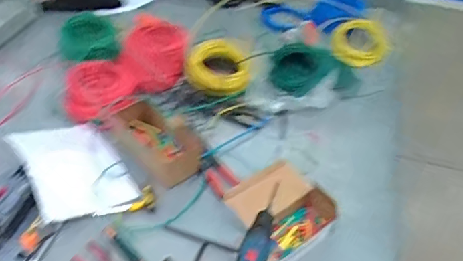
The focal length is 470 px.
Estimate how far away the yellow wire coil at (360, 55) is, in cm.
165.7
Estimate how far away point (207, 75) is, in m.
1.351
